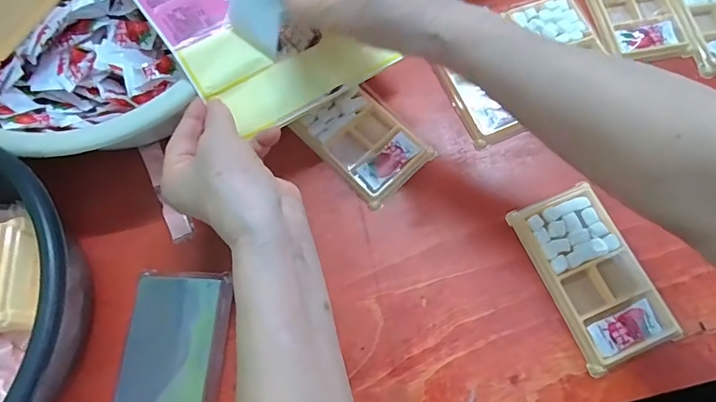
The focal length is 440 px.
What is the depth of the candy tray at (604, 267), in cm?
36.2
